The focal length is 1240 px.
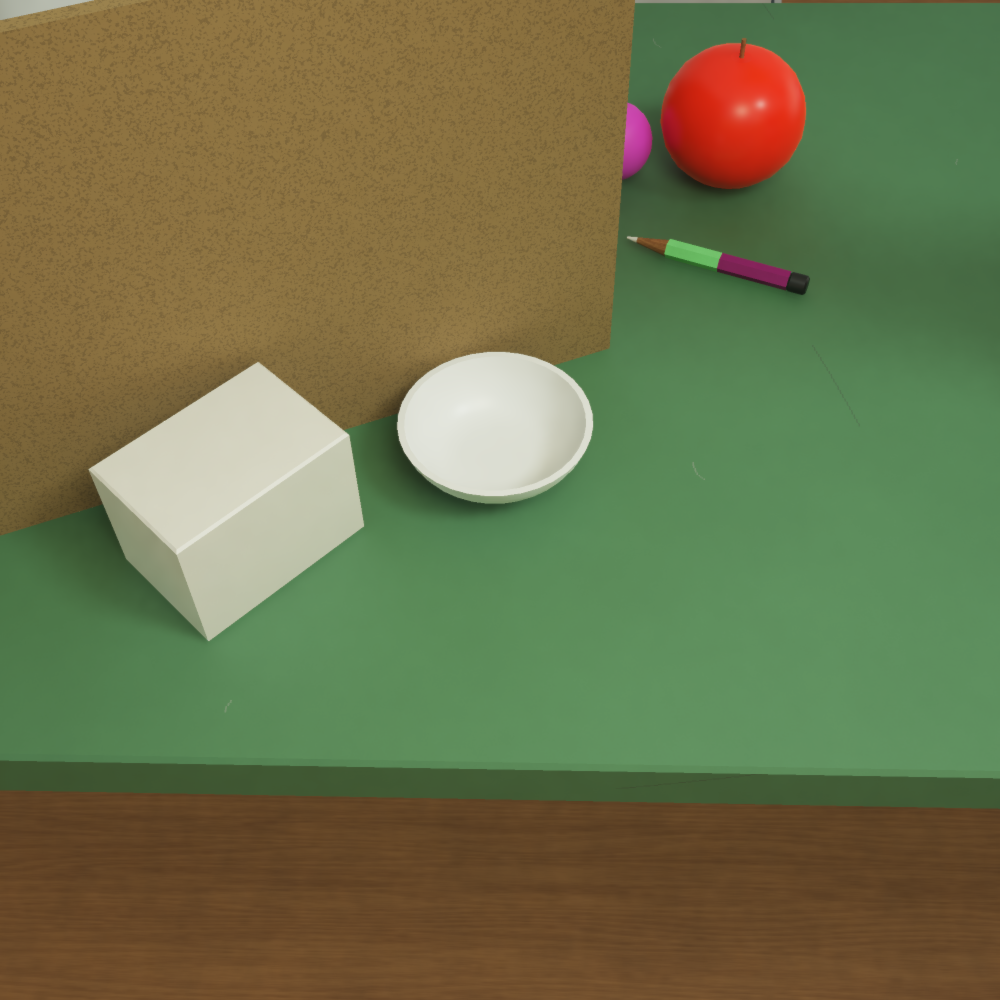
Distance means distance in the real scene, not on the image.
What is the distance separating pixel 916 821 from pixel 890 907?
107 millimetres

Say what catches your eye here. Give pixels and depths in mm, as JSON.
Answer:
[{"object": "block", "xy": [231, 497], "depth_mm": 470}, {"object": "pencil", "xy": [727, 264], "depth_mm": 631}]

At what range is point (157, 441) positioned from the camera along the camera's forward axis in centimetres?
48.9

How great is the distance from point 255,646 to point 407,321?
15.4 centimetres

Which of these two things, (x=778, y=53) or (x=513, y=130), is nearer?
(x=513, y=130)

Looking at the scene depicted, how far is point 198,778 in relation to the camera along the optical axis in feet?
1.572

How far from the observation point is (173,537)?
459mm

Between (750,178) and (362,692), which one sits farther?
(750,178)

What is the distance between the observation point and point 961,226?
2.165 ft

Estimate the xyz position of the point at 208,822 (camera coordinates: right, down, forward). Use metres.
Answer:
(-0.323, 0.357, 1.368)

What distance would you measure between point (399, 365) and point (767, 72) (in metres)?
0.253

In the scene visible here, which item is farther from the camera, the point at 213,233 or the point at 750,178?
the point at 750,178

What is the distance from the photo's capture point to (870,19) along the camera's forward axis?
791 millimetres

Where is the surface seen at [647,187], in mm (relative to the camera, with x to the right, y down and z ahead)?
(82, -173, 685)

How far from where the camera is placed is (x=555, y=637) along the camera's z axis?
501mm

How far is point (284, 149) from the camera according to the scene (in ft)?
1.486

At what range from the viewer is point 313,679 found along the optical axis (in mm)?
490

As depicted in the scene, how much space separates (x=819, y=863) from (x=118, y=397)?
1.053m
